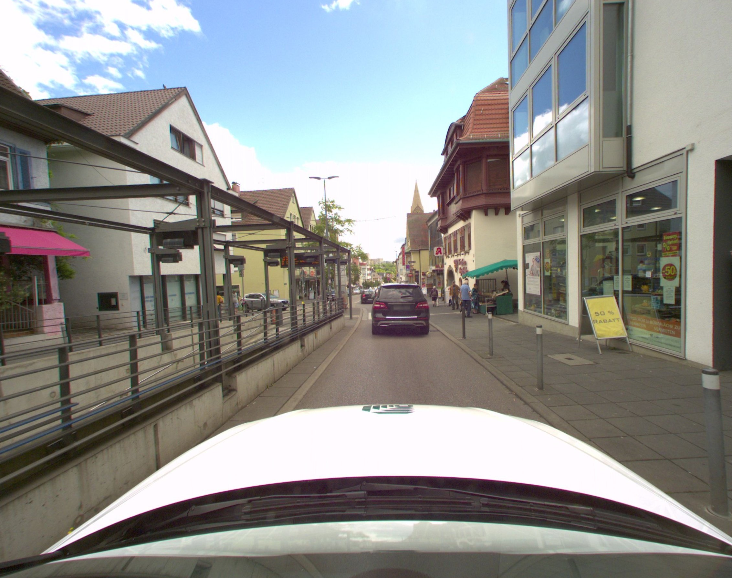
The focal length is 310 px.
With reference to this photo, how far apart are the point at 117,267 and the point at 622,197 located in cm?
1877

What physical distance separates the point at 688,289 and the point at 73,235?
1765 cm

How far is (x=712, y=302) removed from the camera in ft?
14.4

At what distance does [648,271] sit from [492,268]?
29.3ft

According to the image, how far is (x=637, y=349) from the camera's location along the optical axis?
5.84 m

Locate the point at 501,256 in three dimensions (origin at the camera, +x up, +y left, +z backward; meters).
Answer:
(1.75, -7.54, -16.87)

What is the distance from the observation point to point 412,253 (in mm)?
54360

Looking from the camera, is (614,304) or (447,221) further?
(447,221)

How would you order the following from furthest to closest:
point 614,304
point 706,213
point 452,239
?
point 452,239 > point 614,304 > point 706,213

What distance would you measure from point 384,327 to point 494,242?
9895 millimetres

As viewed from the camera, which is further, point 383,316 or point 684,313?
point 383,316

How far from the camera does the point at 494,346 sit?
7455 mm

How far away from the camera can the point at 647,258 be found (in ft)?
18.1

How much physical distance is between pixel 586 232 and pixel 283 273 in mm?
31149

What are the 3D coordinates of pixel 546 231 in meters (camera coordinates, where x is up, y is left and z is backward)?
(1.69, -5.45, -9.08)

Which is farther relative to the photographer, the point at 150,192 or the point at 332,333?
the point at 332,333

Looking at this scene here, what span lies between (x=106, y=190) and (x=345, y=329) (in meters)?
8.53

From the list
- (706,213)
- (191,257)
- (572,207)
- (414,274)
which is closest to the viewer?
(706,213)

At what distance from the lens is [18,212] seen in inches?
179

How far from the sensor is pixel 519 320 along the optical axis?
37.0 ft

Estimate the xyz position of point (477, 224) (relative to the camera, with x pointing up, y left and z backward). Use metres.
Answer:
(3.49, -6.21, -16.86)

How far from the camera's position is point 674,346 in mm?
5137

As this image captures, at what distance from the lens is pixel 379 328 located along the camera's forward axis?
10259mm
